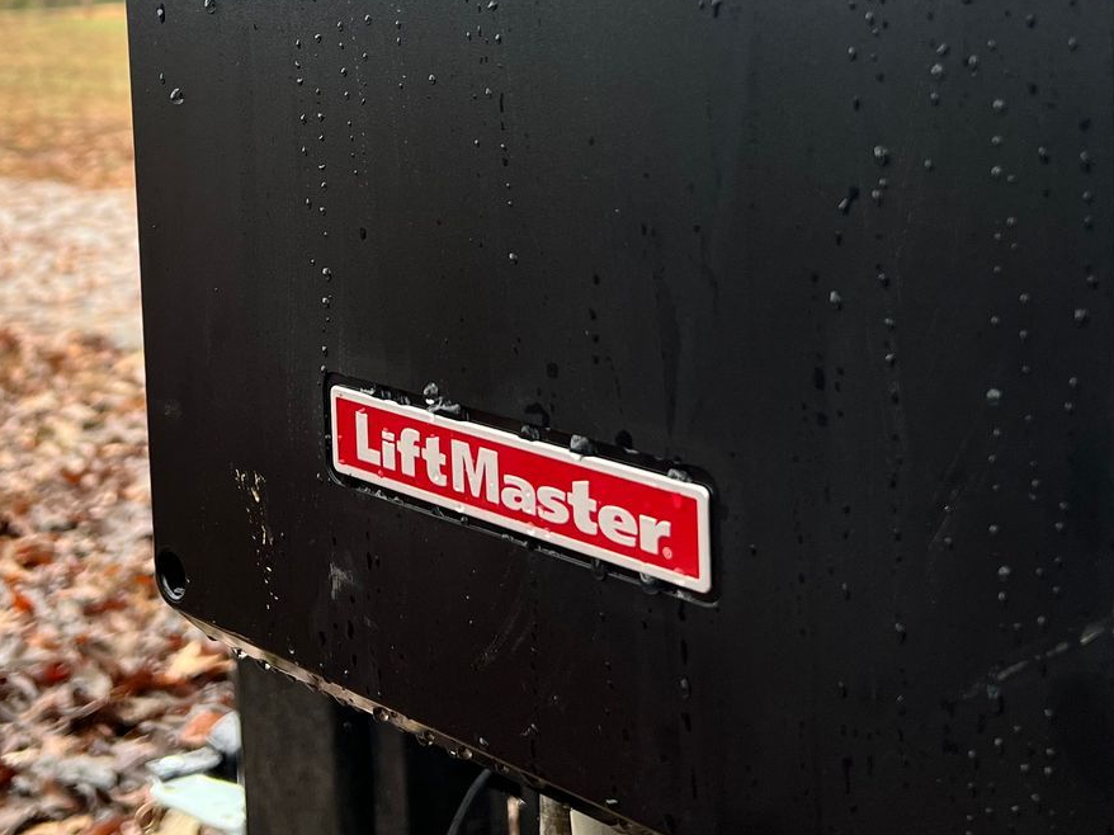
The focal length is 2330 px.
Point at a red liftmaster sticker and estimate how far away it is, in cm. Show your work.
Location: (527, 489)
Edges: (327, 420), (707, 547)
Apparent size = sqrt((707 - 327)**2 + (547 - 420)**2) = 401 px
Physical size ~ 11.1 cm
Distance = focal length * physical size / apparent size = 2330 * 11.1 / 401 = 64.5 cm
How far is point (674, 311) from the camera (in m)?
0.609
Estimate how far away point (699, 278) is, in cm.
60.3
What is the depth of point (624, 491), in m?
0.626
